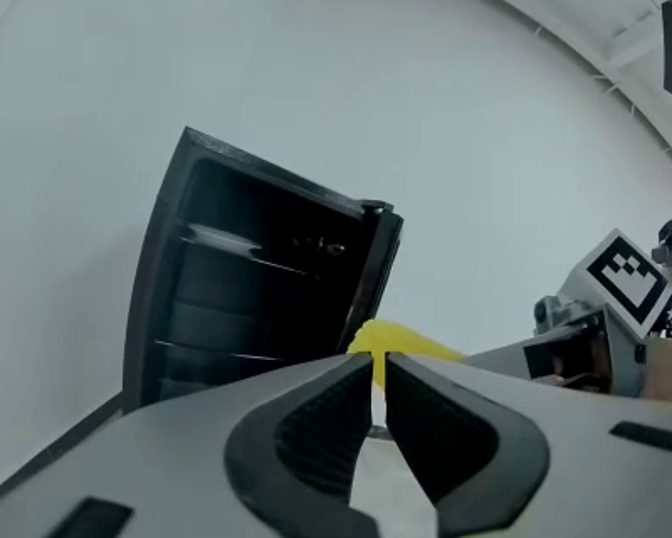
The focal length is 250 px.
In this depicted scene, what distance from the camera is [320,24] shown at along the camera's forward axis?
0.917 meters

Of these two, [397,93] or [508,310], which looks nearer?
[397,93]

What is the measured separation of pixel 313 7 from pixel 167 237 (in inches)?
54.32

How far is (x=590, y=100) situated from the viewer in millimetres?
960

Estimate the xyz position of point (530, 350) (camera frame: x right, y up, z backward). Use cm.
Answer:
(11.7, -5.6, -13.0)

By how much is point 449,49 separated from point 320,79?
73.7cm

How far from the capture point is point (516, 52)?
36.68 inches

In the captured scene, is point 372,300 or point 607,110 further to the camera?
point 607,110

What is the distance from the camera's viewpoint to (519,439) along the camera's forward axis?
4.7 centimetres

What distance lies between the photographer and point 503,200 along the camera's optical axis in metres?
1.077

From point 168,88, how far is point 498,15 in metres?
1.854

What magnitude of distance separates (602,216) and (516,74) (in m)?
1.097

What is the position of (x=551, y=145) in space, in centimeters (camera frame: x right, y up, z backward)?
(123.7, 68.3, -102.4)

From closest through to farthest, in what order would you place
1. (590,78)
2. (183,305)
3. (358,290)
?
(358,290) < (183,305) < (590,78)

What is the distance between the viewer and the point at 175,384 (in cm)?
69.2

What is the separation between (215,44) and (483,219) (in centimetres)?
136.6

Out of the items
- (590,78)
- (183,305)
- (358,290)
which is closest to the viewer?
(358,290)

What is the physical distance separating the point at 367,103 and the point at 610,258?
1163mm

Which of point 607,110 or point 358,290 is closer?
point 358,290

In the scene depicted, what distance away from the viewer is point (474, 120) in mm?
1009

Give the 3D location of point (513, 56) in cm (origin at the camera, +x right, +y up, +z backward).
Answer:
(101.7, 124.0, -93.7)

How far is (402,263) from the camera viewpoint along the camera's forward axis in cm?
112.3

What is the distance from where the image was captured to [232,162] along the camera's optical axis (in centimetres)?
36.6
